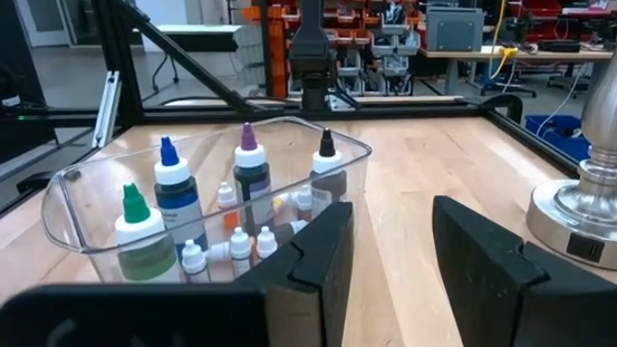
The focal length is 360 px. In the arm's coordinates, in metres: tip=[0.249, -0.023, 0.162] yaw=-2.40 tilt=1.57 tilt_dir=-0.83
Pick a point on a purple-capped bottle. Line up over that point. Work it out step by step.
Purple-capped bottle: pixel (251, 169)
Spot straight below the gripper: below the image
Error right in the image: about -0.103 m
Error up in the image: about 0.196 m
Image right, in the arm's axes = (cos(yaw), sin(yaw)) = (cos(-2.40), sin(-2.40)) = (-0.737, -0.675)
Image up, in the arm's axes = (-sin(yaw), cos(yaw)) = (0.675, -0.737)
Move = error right * image right + error up * image up = -0.103 * (-0.737, -0.675) + 0.196 * (0.675, -0.737) = (0.208, -0.075) m
Target = tip + move = (0.249, -0.023) + (0.208, -0.075) = (0.457, -0.098) m
Distance to move = sqrt(0.208^2 + (-0.075)^2) = 0.221 m
Lined up before moving (within 0.02 m)? 0.221 >= 0.02, so no
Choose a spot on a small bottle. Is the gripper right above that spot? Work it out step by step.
Small bottle: pixel (194, 263)
Spot straight below the gripper: below the image
Error right in the image: about -0.125 m
Error up in the image: about 0.113 m
Image right, in the arm's axes = (cos(yaw), sin(yaw)) = (cos(-2.40), sin(-2.40)) = (-0.737, -0.675)
Image up, in the arm's axes = (-sin(yaw), cos(yaw)) = (0.675, -0.737)
Move = error right * image right + error up * image up = -0.125 * (-0.737, -0.675) + 0.113 * (0.675, -0.737) = (0.168, 0.001) m
Target = tip + move = (0.249, -0.023) + (0.168, 0.001) = (0.417, -0.022) m
Distance to move = sqrt(0.168^2 + 0.001^2) = 0.168 m
Lined up (within 0.02 m)? 0.168 >= 0.02, so no
